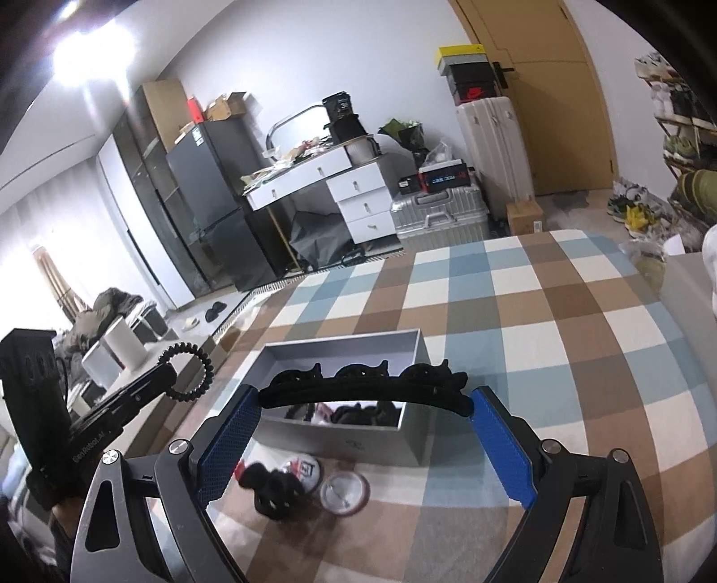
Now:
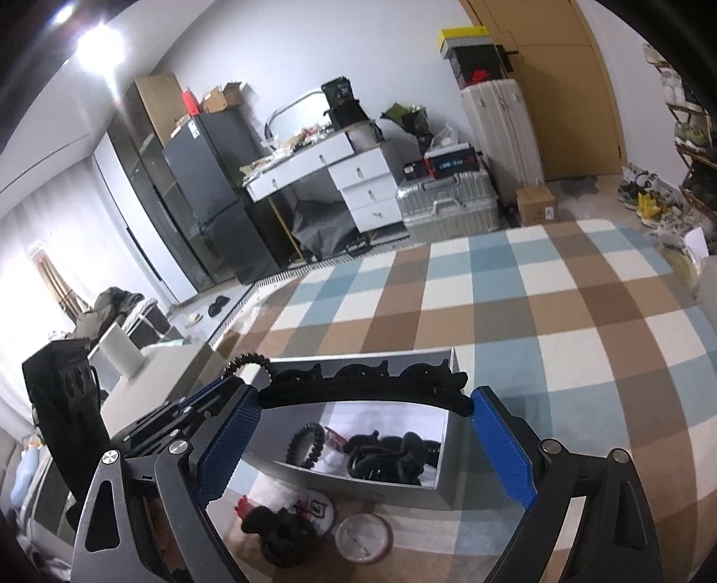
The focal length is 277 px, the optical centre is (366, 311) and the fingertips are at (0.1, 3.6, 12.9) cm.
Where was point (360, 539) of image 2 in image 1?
[342, 493]
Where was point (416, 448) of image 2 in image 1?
[388, 409]
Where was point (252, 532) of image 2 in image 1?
[248, 487]
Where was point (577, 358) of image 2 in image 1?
[535, 345]
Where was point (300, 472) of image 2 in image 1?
[292, 426]
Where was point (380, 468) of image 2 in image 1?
[358, 423]
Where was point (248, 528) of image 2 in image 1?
[244, 483]
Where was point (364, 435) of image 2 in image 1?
[348, 406]
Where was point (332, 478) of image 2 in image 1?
[318, 428]
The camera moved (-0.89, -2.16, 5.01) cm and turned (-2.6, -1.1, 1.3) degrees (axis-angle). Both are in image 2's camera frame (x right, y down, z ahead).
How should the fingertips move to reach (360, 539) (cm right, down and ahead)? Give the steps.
In image 1: (342, 493)
Lens distortion: too large to triangulate
Depth by eye ≈ 14.9 cm
Right of the camera ≈ -0.4 cm
Down from the camera ≈ 16.3 cm
From the fingertips = (right, down, depth) − fingertips = (-0.4, 16.3, 14.9) − (0.1, 3.6, 12.9) = (-0.5, 12.7, 2.0) cm
Between the fingers? no
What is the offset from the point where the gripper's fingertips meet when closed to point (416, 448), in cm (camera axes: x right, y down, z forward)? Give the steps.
In image 1: (388, 409)
Lens distortion: too large to triangulate
Depth by eye ≈ 16.1 cm
Right of the camera ≈ 3.2 cm
Down from the camera ≈ 8.8 cm
From the fingertips = (right, down, depth) − fingertips = (3.2, 8.8, 16.1) − (0.1, 3.6, 12.9) = (3.1, 5.2, 3.2) cm
Between the fingers? no
